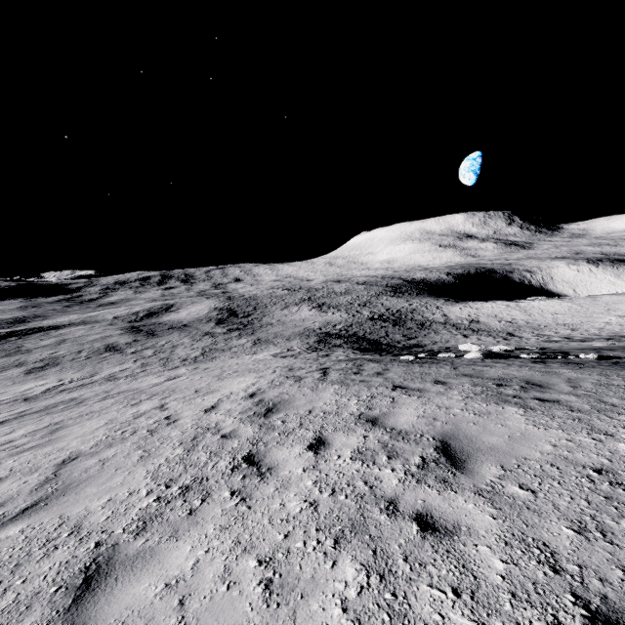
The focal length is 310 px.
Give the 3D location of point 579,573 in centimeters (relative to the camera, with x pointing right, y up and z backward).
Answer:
(183, -179, -214)

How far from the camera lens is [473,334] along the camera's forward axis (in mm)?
35312

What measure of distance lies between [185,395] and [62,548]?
25.9 ft

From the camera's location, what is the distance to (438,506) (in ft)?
9.95

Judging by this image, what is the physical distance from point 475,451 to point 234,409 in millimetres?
5418

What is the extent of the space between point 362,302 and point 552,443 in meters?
63.7

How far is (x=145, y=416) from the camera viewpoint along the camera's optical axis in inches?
340

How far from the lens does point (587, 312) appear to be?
3638cm

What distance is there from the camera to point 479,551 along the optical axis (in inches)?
96.0

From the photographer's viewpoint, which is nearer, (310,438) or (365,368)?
(310,438)

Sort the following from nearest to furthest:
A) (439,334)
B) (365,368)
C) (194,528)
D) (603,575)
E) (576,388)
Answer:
1. (603,575)
2. (194,528)
3. (576,388)
4. (365,368)
5. (439,334)

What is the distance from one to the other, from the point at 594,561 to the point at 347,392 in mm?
5524

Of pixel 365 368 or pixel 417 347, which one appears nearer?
pixel 365 368

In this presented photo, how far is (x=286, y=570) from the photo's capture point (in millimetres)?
2574

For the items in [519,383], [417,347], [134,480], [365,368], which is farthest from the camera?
[417,347]

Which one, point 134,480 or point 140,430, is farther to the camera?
point 140,430

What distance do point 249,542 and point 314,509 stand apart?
719 millimetres

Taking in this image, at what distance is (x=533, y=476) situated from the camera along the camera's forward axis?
3303 millimetres

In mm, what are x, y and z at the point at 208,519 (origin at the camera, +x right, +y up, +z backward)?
(-1156, -2295, -3473)

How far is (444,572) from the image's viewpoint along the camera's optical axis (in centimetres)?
231

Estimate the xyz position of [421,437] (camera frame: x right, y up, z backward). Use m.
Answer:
(1.60, -1.82, -4.58)

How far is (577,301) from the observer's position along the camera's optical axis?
42.2 m

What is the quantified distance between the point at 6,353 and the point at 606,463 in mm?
55547
